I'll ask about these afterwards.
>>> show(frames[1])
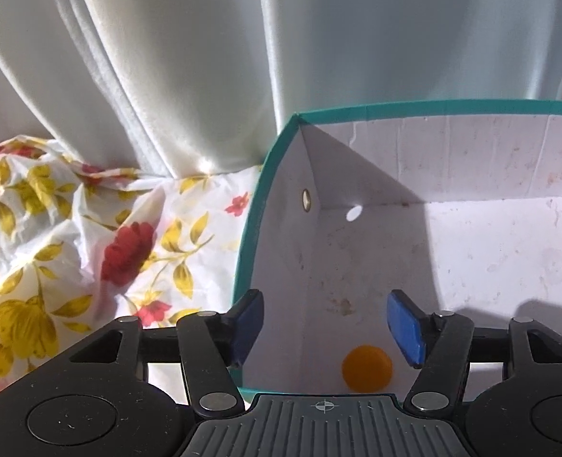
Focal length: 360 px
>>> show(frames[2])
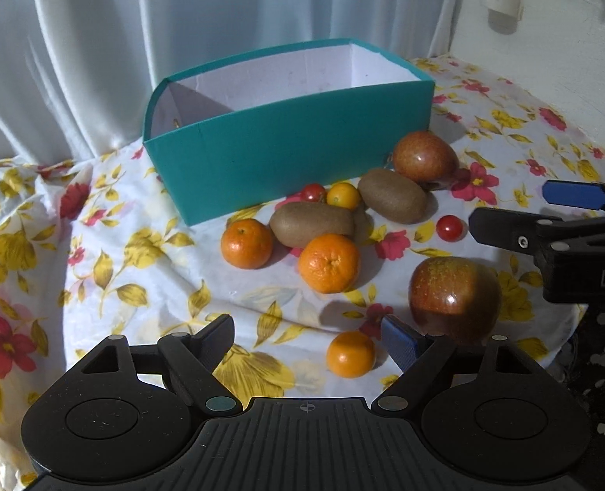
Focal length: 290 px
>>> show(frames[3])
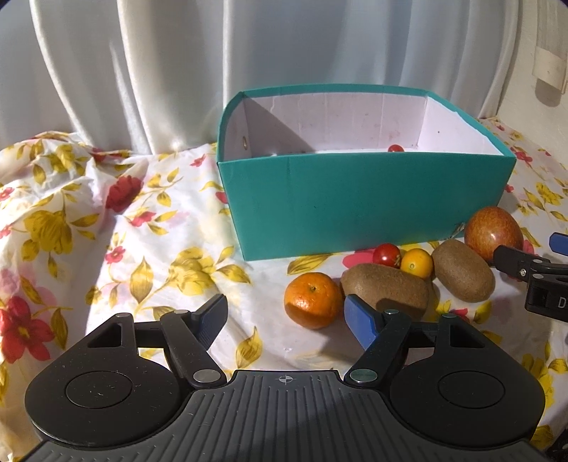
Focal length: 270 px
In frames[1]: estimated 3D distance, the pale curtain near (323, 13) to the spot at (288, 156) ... 5.2 inches
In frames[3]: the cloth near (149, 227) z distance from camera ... 11.8 inches
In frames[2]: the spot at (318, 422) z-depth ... 2.2 inches
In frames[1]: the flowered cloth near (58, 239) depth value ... 13.0 inches
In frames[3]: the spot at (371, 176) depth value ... 7.5 inches
